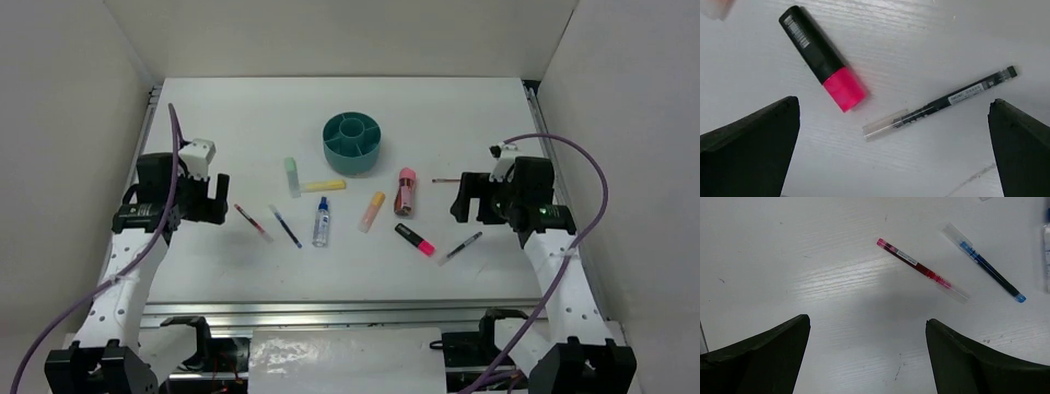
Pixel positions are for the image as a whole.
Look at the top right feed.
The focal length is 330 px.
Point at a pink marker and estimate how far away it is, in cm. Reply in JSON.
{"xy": [822, 68], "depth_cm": 28.7}
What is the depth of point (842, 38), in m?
0.296
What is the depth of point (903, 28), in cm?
28.1
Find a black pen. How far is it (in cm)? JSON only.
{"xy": [944, 102], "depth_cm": 27.4}
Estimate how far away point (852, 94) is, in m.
0.285
